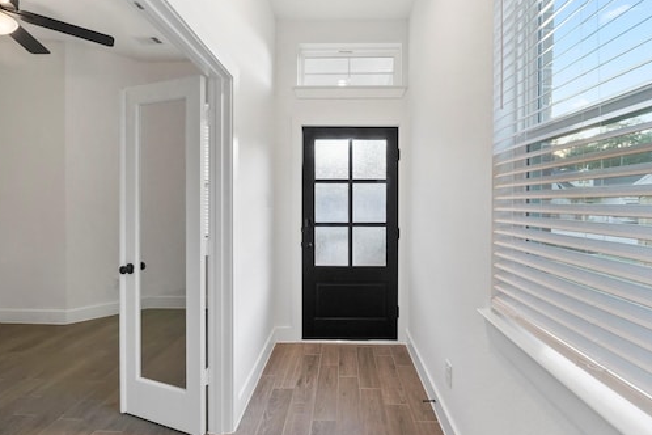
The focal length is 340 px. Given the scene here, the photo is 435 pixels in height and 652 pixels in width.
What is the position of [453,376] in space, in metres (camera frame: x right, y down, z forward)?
(0.70, 0.86, 1.86)

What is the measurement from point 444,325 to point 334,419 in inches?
34.9

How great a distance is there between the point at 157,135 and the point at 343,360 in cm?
223

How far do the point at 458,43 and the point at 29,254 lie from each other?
15.0ft

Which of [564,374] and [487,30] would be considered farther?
[487,30]

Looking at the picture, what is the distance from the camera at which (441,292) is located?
2.08 meters

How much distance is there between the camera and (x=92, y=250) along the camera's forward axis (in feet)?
12.7

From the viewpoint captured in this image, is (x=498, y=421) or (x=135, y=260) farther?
(x=135, y=260)

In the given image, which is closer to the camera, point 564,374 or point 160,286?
point 564,374

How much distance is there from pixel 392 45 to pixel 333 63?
597 mm

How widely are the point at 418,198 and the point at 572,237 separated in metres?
1.87

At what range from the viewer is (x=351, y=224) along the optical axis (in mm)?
3273

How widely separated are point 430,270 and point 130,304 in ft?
6.38

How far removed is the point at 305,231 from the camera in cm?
329

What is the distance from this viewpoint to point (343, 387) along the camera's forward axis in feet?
8.18

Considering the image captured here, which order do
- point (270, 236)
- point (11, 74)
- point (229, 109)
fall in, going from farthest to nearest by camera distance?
point (11, 74), point (270, 236), point (229, 109)

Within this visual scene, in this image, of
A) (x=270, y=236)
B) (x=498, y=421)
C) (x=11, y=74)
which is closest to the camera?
(x=498, y=421)

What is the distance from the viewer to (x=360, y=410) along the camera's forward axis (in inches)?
86.8

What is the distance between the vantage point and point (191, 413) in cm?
199

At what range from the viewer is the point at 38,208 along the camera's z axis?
148 inches

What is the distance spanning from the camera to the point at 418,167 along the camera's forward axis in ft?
9.05

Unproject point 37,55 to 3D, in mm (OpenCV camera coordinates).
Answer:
(-3012, -1694, 3605)

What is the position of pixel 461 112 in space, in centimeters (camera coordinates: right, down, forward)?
(70, -55, 173)
